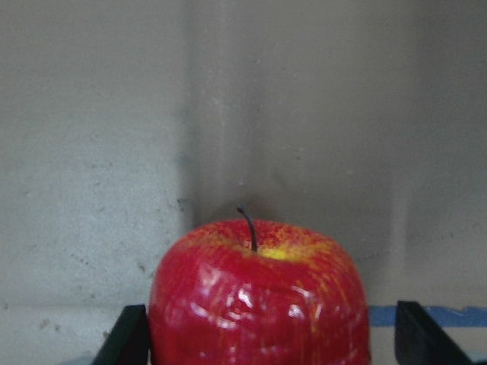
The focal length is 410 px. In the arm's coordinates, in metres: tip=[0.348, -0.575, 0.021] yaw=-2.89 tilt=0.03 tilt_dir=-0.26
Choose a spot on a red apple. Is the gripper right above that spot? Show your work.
Red apple: pixel (281, 309)
Spot straight below the gripper: (269, 314)
Offset right in the picture ≈ 0.003 m
Offset up in the picture ≈ 0.019 m
Picture right, in the arm's axes = (cos(yaw), sin(yaw)) = (cos(-2.89), sin(-2.89)) = (-0.969, -0.249)
Picture up, in the arm's axes = (-sin(yaw), cos(yaw)) = (0.249, -0.969)
Move = offset right × picture right + offset up × picture up = 0.003 × (-0.969, -0.249) + 0.019 × (0.249, -0.969) = (0.002, -0.019) m
New position = tip + move = (0.348, -0.575) + (0.002, -0.019) = (0.350, -0.594) m
Distance to move = √(0.002² + (-0.019)²) = 0.019 m
Lined up (within 0.02 m)? 0.019 < 0.02, so yes
